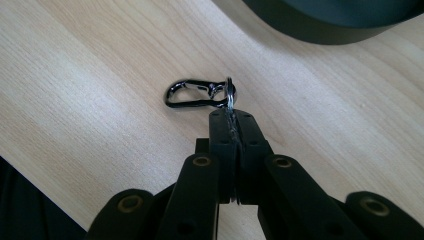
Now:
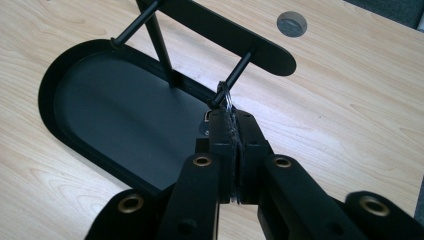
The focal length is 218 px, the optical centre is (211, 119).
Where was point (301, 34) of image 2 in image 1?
out of view
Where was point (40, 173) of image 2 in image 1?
out of view
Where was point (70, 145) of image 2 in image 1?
out of view
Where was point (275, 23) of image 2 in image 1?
out of view
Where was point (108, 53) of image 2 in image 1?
out of view
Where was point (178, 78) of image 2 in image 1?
out of view
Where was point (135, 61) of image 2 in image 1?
out of view
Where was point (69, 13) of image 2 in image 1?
out of view
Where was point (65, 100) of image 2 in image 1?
out of view
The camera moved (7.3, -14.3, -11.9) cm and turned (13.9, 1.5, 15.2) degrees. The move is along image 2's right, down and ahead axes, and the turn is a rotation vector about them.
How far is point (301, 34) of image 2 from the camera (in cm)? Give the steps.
Same point in image 1: out of view, so can't triangulate
Estimated depth: about 34.8 cm
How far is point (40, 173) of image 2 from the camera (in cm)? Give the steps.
Same point in image 1: out of view, so can't triangulate
Estimated depth: about 28.5 cm
